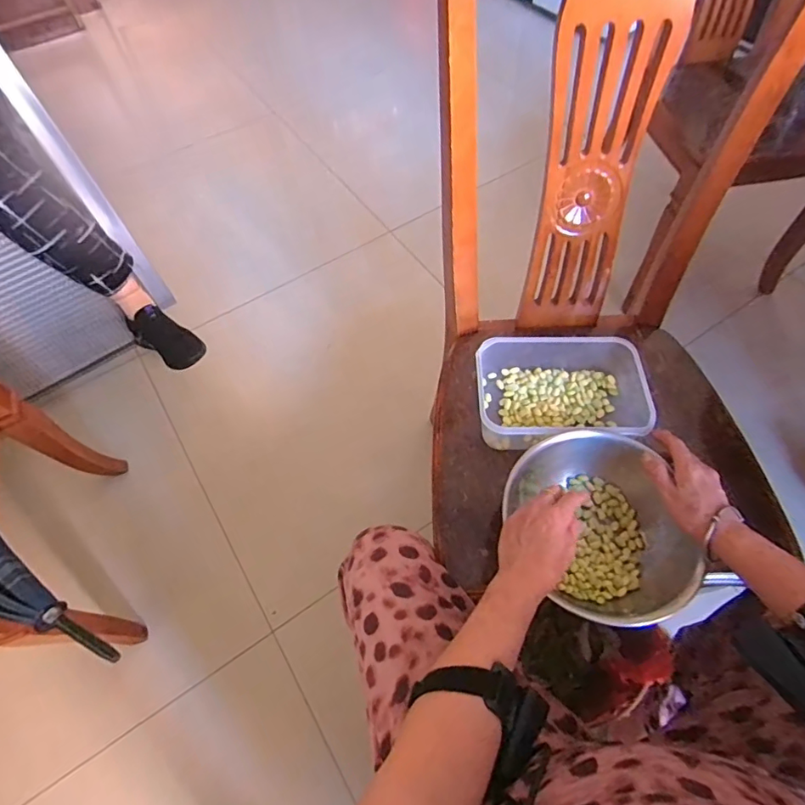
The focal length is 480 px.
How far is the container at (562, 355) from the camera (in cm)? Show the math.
Opposite edges: (477, 397), (646, 378)
True span ≈ 22.6 cm
Span in pixels = √((646 - 477)² + (397 - 378)²) = 170 px
Depth = focal length · true span / span in pixels = 480 · 22.6 / 170 = 63.8 cm
